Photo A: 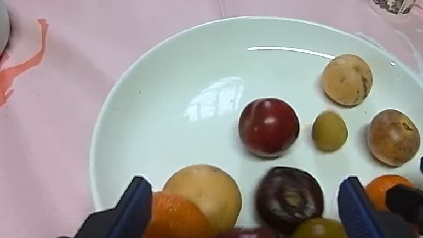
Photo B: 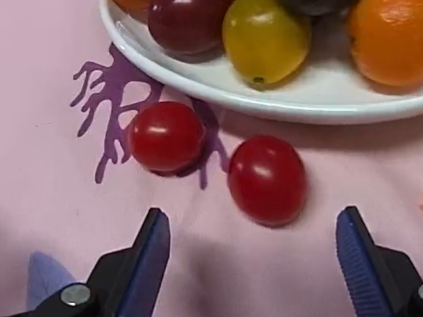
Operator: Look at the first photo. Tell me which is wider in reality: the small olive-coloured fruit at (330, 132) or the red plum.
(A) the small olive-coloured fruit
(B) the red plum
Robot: B
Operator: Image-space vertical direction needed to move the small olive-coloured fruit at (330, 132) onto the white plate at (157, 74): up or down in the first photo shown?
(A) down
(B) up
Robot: B
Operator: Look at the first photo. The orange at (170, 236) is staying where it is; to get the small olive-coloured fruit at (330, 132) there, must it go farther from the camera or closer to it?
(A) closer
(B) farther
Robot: A
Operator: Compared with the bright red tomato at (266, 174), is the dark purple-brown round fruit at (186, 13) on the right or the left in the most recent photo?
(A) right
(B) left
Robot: B
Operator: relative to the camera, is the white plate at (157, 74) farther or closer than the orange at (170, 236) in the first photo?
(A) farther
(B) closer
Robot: A
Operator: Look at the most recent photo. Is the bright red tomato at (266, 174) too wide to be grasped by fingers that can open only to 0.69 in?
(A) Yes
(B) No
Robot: A
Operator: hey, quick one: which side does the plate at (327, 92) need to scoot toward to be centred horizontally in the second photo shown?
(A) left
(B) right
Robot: A
